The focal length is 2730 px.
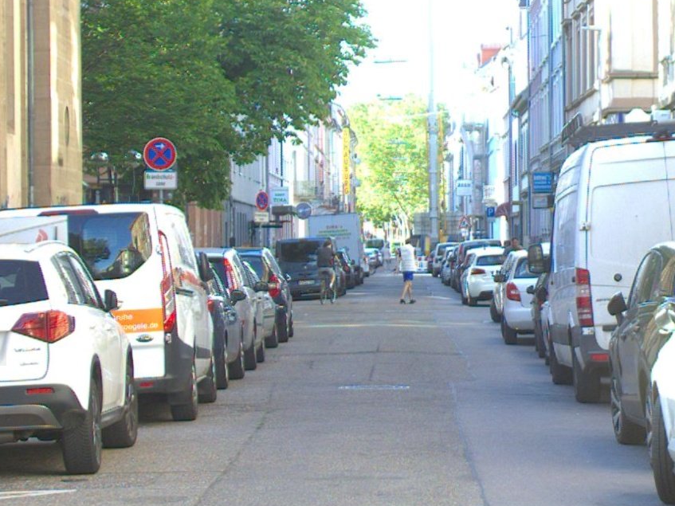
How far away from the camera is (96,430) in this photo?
1843 centimetres

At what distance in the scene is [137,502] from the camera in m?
16.2

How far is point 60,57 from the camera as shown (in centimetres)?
4974

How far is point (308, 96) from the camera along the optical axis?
6634 centimetres

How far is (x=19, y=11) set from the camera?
43.5 meters

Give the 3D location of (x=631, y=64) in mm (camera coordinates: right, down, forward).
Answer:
(8007, -5084, 74163)

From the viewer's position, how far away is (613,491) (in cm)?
1718

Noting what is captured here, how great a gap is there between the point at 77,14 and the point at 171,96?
10.1 m

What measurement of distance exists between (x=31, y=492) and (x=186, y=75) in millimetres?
38396

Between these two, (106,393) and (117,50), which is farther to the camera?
(117,50)

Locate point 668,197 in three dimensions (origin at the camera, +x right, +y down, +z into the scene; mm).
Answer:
(3226, -541, 26590)

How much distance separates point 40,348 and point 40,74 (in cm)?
3124

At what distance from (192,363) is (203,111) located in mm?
32698

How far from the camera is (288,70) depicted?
66.3 meters

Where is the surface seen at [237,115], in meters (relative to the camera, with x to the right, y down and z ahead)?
(-2.15, -2.92, 58.64)

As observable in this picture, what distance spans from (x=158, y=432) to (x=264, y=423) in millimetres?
1260

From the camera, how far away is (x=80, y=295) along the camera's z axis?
725 inches

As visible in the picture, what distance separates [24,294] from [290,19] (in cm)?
4845

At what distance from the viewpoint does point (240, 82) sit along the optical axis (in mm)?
64849
